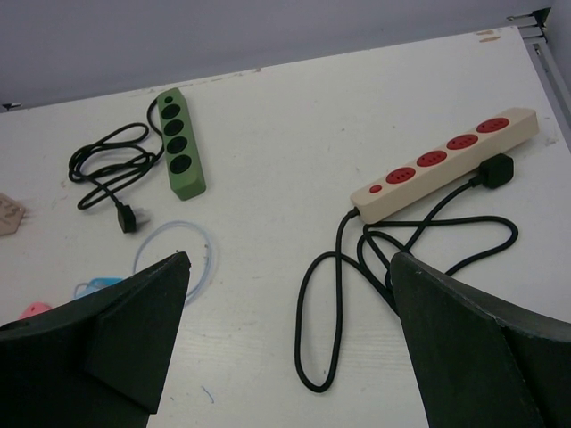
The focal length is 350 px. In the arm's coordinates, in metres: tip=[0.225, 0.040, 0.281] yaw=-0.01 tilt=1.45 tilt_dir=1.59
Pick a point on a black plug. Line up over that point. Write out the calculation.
Black plug: at (496, 169)
Going straight down, the gripper lands at: (354, 369)
Error right in the image: about 0.192 m
Error up in the image: about 0.208 m
Image right, in the arm's axes = (cos(yaw), sin(yaw)) = (cos(-0.01), sin(-0.01)) = (1.000, -0.010)
Image up, in the arm's axes = (-sin(yaw), cos(yaw)) = (0.010, 1.000)
Move = error right * image right + error up * image up = 0.192 * (1.000, -0.010) + 0.208 * (0.010, 1.000) = (0.194, 0.206) m
Target = tip + move = (0.225, 0.040) + (0.194, 0.206) = (0.419, 0.246) m
Distance to move = sqrt(0.194^2 + 0.206^2) = 0.283 m
Lined up before the move (within 0.02 m)? 0.283 >= 0.02, so no
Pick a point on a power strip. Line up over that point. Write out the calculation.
Power strip: at (439, 167)
Going straight down, the gripper lands at: (354, 369)
Error right in the image: about 0.125 m
Error up in the image: about 0.210 m
Image right, in the arm's axes = (cos(yaw), sin(yaw)) = (cos(-0.01), sin(-0.01)) = (1.000, -0.010)
Image up, in the arm's axes = (-sin(yaw), cos(yaw)) = (0.010, 1.000)
Move = error right * image right + error up * image up = 0.125 * (1.000, -0.010) + 0.210 * (0.010, 1.000) = (0.127, 0.209) m
Target = tip + move = (0.225, 0.040) + (0.127, 0.209) = (0.352, 0.249) m
Distance to move = sqrt(0.127^2 + 0.209^2) = 0.245 m
Lined up before the move (within 0.02 m)? 0.245 >= 0.02, so no
